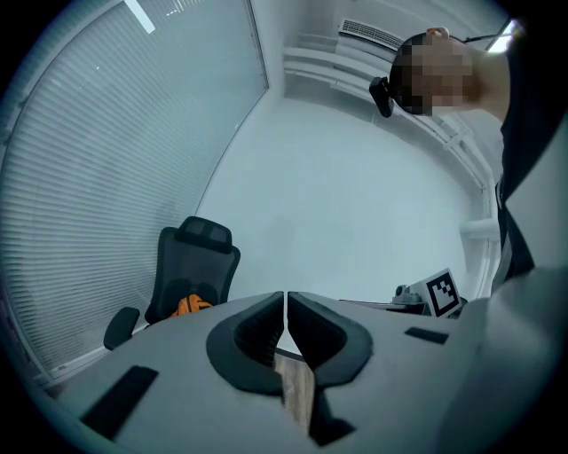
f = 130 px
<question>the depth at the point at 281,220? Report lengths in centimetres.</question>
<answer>105.0 cm</answer>
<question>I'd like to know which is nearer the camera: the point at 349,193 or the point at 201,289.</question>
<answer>the point at 201,289</answer>
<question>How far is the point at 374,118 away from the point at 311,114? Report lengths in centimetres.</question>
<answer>80.9 cm</answer>
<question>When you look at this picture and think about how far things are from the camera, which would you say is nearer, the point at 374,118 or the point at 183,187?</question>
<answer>the point at 183,187</answer>
